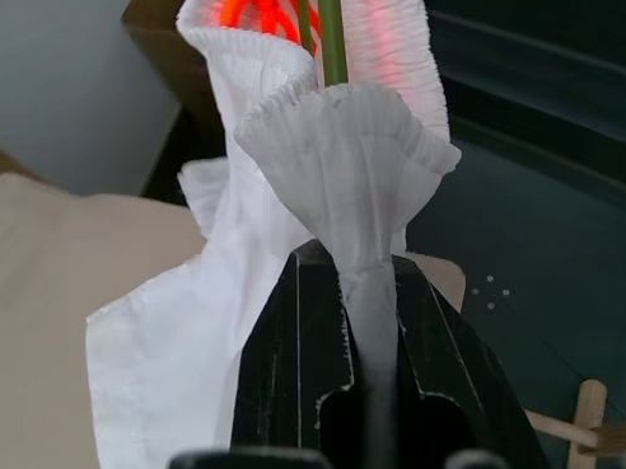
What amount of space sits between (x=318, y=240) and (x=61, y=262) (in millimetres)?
381

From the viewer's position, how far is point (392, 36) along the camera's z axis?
0.126 m

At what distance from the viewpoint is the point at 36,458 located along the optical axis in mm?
329

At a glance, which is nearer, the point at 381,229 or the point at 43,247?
the point at 381,229

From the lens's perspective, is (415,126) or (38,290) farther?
(38,290)

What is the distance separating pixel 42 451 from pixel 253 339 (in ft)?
1.116

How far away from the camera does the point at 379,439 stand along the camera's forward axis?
64mm

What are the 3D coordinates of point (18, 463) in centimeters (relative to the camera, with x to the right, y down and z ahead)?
(-19.5, 15.2, 33.0)

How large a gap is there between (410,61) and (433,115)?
0.61 inches

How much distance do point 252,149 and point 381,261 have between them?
0.028m

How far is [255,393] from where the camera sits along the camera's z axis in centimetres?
6.1

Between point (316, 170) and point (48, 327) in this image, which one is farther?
point (48, 327)

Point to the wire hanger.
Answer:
(328, 5)

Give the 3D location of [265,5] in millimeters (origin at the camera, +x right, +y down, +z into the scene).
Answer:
(-13, -65, 142)

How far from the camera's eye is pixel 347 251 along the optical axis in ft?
0.248

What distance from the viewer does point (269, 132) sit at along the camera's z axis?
80mm

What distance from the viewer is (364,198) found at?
0.076m

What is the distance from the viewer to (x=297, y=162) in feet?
0.257
